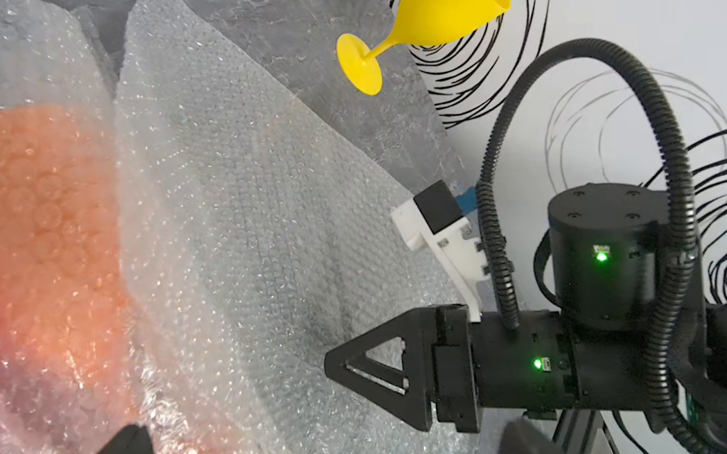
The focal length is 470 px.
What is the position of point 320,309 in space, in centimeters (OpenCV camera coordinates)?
(-3.5, 5.8, 36.6)

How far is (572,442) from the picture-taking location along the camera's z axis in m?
0.61

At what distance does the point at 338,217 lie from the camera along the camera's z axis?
410 millimetres

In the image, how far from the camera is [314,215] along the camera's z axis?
1.272 feet

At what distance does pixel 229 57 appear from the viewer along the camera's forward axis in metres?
0.36

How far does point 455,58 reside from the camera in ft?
2.13

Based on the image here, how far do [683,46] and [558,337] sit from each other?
0.41m

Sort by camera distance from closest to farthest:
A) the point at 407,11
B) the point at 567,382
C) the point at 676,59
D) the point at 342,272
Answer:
the point at 567,382
the point at 342,272
the point at 407,11
the point at 676,59

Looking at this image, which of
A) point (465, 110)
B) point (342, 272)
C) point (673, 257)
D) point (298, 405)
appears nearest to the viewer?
point (673, 257)

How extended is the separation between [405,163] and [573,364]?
292 mm

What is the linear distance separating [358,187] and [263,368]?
0.19 metres

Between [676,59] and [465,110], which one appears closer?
[676,59]

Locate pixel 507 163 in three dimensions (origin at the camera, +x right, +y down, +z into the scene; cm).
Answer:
(19.8, -8.7, 66.4)

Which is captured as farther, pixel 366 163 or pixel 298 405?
pixel 366 163

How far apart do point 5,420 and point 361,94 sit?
0.41 metres

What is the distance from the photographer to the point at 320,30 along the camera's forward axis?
18.57 inches

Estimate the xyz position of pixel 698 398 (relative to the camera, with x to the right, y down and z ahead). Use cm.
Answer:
(15.7, 7.4, 24.4)

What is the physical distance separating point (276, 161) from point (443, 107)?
14.83 inches

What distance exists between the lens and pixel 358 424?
1.193 feet

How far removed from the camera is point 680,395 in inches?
10.11

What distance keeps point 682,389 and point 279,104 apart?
0.32 m

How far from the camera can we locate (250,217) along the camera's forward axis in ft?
1.11
